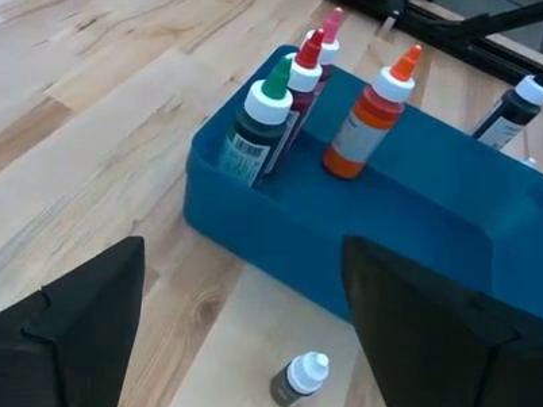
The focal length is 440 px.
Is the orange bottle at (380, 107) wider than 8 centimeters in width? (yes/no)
No.
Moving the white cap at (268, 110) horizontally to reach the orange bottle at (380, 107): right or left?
right
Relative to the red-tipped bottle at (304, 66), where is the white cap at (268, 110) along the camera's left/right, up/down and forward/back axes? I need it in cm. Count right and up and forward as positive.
(-3.0, -3.5, -3.4)
